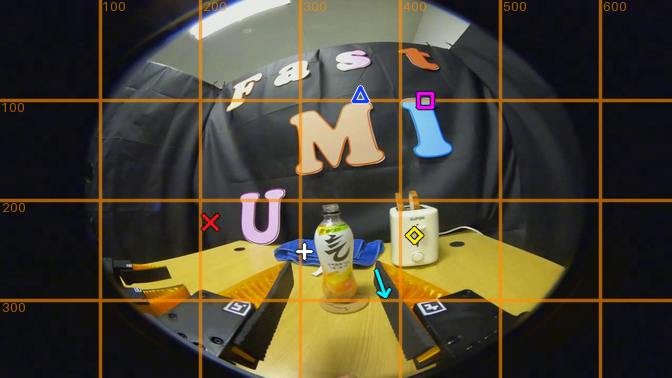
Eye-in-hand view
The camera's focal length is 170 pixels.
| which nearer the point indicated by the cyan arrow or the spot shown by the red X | the point indicated by the cyan arrow |
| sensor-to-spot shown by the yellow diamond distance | 15 in |
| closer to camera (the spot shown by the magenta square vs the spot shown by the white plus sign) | the spot shown by the white plus sign |
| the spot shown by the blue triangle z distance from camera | 32 in |
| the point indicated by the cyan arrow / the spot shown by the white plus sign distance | 20 in |
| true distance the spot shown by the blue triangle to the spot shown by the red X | 52 in |
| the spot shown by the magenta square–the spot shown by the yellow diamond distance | 33 in |
